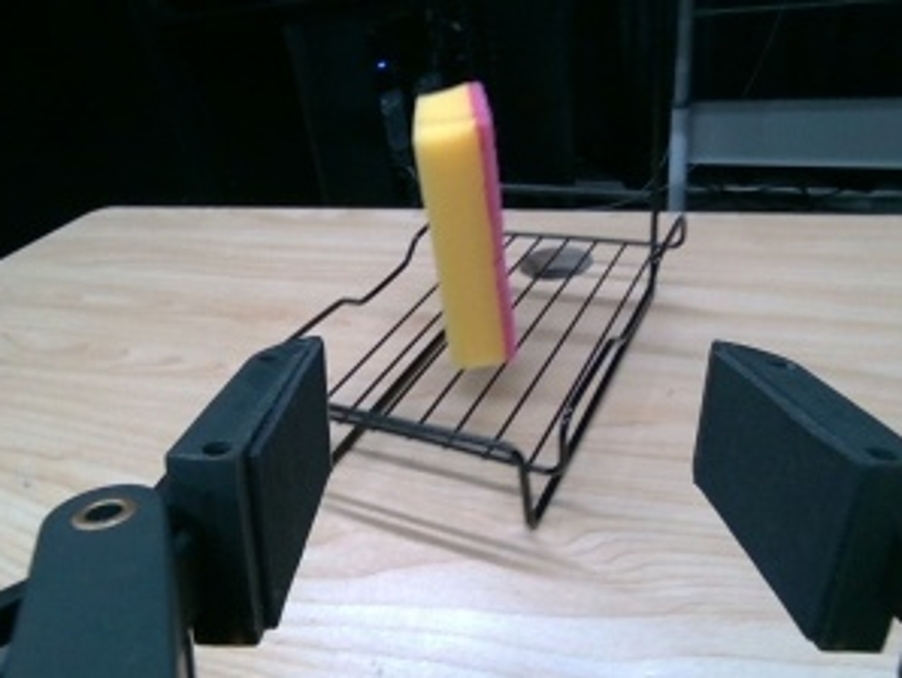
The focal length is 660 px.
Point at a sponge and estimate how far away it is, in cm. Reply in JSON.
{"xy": [452, 134], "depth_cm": 24.6}
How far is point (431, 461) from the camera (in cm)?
31.0
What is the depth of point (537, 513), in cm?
27.0
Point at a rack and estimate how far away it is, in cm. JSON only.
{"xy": [582, 279], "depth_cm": 42.9}
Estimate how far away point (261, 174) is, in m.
1.583
